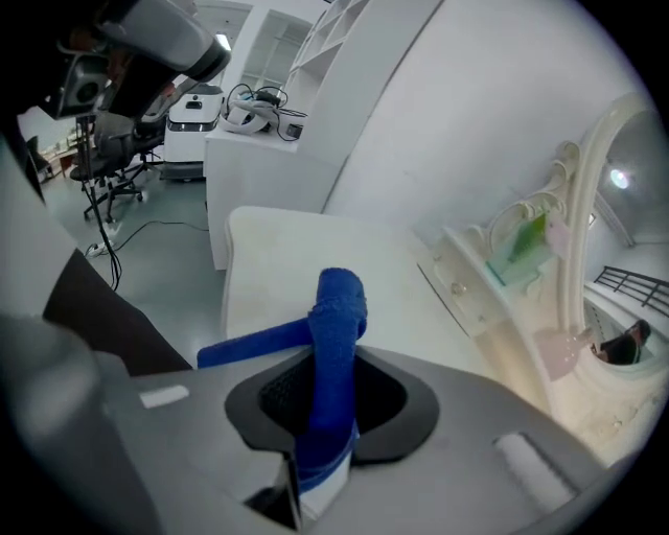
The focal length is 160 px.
The depth gap between point column 247, row 149 and the farther point column 264, row 163 is 7.3 cm.
Measured from the camera, the closer of point column 249, row 184 and point column 319, row 372 is point column 319, row 372.
Seen from the camera, the blue cloth seen at column 337, row 313 lies at a depth of 9.4 cm.
The estimated distance from the blue cloth seen at column 337, row 313 to point column 247, row 149 is 69.9 cm.
The camera is separated from point column 481, row 232 by 26.1 cm.
